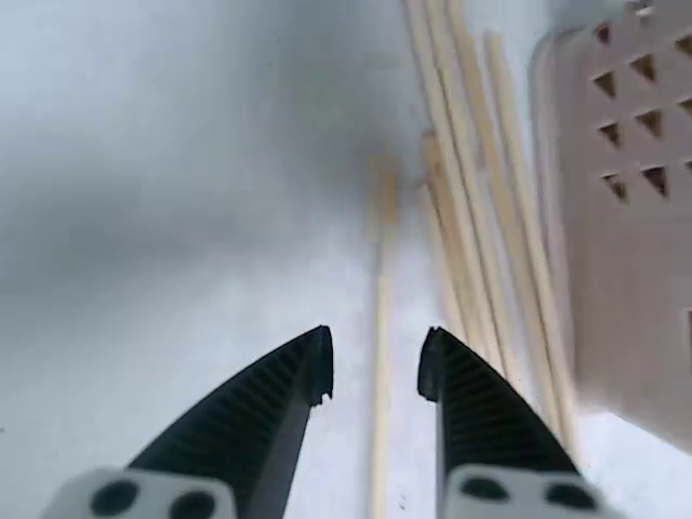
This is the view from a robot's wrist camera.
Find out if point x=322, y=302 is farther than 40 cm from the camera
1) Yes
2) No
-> 2) No
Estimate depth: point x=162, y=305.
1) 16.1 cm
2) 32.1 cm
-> 1) 16.1 cm
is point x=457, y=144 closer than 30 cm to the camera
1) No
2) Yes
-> 2) Yes
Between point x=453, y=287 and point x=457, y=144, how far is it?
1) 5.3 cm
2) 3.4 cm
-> 1) 5.3 cm
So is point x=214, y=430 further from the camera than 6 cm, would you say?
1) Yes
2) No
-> 1) Yes
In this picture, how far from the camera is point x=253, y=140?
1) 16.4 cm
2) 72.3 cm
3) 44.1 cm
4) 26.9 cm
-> 1) 16.4 cm
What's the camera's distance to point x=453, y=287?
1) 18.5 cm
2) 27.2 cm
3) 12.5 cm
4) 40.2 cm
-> 1) 18.5 cm
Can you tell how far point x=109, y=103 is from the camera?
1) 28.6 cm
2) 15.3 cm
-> 2) 15.3 cm
